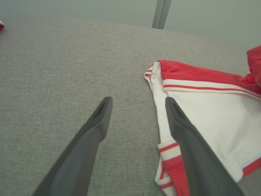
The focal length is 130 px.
nearer to lens (point (x=163, y=23) / the garment at pixel (x=219, y=114)) - The garment at pixel (x=219, y=114).
point (x=160, y=115) distance from viewpoint - 16.2 centimeters.
camera-to-point (x=89, y=40) distance - 25.6 centimeters.
point (x=239, y=46) observed depth - 36.4 centimeters.
